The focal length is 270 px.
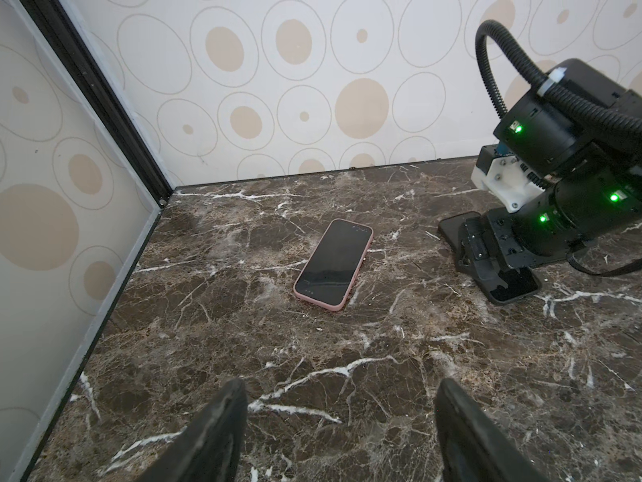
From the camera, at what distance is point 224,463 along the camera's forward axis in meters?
0.082

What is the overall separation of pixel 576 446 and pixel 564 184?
22.6 centimetres

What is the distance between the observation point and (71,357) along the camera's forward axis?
1.321 feet

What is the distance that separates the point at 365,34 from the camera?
0.437 meters

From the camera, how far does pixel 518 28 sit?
42.8cm

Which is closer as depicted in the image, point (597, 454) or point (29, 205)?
point (597, 454)

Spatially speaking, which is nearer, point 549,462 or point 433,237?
point 549,462

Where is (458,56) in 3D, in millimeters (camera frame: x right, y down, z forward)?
(243, -303, 458)

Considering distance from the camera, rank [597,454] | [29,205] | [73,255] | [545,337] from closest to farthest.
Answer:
[597,454]
[545,337]
[29,205]
[73,255]

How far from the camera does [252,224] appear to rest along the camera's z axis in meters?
0.483

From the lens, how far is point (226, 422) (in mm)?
80

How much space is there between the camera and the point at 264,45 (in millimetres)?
446

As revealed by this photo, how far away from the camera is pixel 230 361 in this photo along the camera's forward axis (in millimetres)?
332

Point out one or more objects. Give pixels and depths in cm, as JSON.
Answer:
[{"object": "pink case", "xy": [334, 264], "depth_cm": 39.4}]

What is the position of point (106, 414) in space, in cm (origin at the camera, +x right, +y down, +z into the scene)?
(-23.3, 17.7, 31.3)

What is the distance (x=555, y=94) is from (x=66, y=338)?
60.7cm

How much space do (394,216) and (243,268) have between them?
0.259 metres

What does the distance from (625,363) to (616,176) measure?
0.226m
